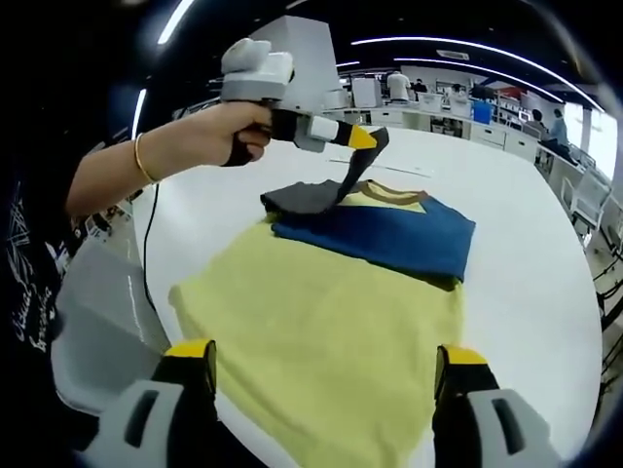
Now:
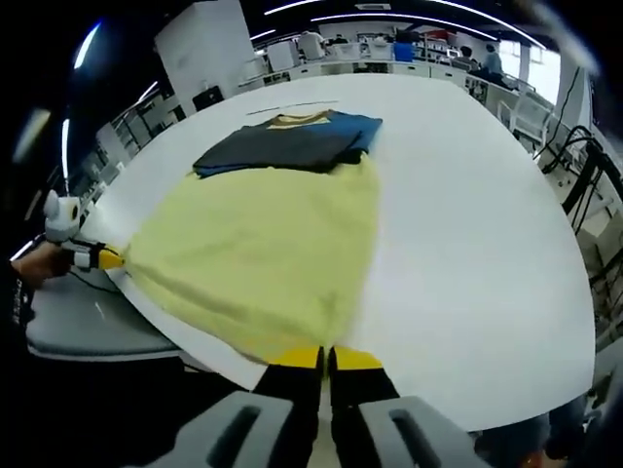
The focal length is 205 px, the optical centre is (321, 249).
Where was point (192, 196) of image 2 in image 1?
[262, 258]
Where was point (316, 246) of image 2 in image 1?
[392, 387]
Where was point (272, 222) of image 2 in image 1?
[353, 344]
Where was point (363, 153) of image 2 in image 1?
[458, 281]
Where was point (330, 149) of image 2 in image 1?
[426, 263]
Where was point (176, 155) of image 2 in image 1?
[248, 183]
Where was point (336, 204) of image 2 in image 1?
[421, 342]
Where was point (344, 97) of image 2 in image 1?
[435, 172]
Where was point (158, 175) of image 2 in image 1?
[225, 199]
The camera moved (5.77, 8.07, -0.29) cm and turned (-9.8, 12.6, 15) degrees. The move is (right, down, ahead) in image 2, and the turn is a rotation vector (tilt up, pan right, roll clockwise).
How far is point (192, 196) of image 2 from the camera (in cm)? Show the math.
Same point in image 1: (262, 258)
Lens distortion: too large to triangulate
Depth by eye ≈ 27.4 cm
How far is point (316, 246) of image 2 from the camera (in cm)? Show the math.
Same point in image 1: (392, 387)
Lens distortion: too large to triangulate
Depth by eye ≈ 17.5 cm
